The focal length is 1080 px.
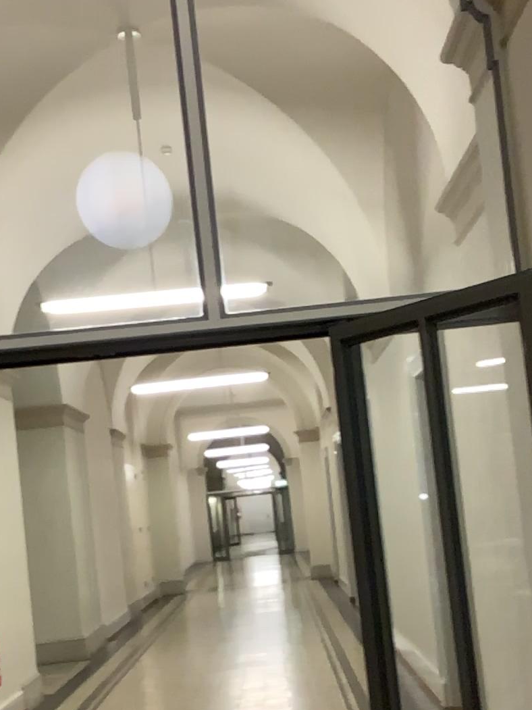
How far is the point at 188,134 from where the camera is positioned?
378cm

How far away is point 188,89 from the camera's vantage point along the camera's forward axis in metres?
3.80

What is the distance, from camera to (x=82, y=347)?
3713mm

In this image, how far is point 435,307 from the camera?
10.4 ft

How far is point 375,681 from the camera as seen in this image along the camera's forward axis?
11.4 feet

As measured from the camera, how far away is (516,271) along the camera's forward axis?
3.05 metres

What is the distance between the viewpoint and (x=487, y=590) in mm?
4055
